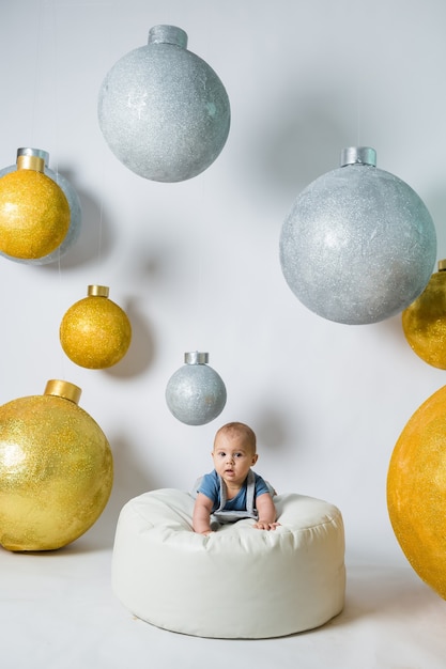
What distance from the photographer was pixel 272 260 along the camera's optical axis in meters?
3.04

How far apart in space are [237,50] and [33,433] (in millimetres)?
1770

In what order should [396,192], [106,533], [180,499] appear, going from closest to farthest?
[396,192] < [180,499] < [106,533]

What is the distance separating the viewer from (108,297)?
3035 mm

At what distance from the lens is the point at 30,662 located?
175 cm

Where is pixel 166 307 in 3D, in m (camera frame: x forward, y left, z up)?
(3.07, 0.23, 0.11)

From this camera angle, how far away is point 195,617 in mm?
1967

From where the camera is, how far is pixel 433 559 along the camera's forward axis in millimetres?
1992

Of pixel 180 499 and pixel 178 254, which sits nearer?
pixel 180 499

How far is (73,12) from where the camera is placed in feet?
10.4

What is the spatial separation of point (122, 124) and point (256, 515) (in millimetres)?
1249

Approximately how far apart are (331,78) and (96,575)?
2127 millimetres

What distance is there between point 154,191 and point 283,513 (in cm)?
148

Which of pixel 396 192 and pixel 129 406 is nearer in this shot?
pixel 396 192

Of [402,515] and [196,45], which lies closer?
[402,515]

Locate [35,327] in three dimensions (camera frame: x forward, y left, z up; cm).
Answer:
(310, 78, 3)

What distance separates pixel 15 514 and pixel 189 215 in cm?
137

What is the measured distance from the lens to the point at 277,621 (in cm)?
199

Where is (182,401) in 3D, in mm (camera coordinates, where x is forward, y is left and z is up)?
(2459, 135, -221)

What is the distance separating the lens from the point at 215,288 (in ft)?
10.0

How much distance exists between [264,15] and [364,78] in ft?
1.63

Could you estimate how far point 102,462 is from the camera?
2.62 meters

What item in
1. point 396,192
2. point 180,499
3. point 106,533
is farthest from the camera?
point 106,533
